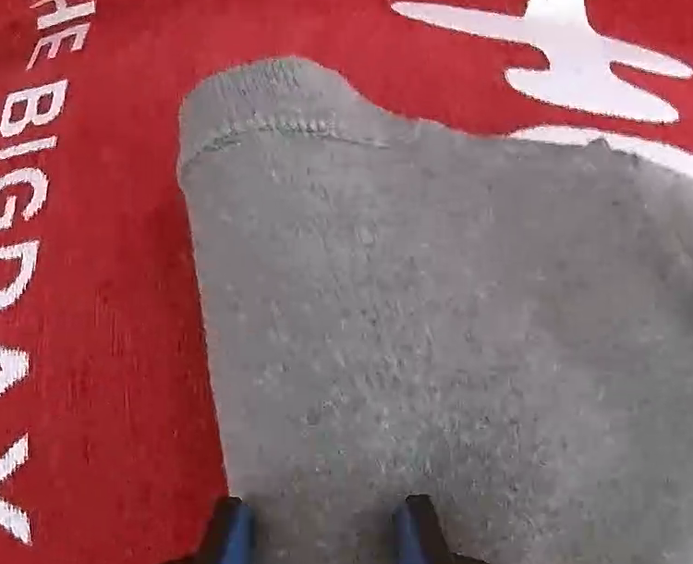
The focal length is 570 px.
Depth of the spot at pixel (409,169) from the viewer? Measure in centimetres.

It's 15.8 centimetres away.

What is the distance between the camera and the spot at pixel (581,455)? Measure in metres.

That's 0.123 metres.

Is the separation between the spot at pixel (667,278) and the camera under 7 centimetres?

No

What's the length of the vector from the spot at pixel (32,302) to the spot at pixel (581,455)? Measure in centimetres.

roughly 18.5 centimetres

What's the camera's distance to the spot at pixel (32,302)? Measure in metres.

Close to 0.185 metres.

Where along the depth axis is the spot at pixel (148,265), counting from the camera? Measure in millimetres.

Roughly 192 millimetres from the viewpoint.

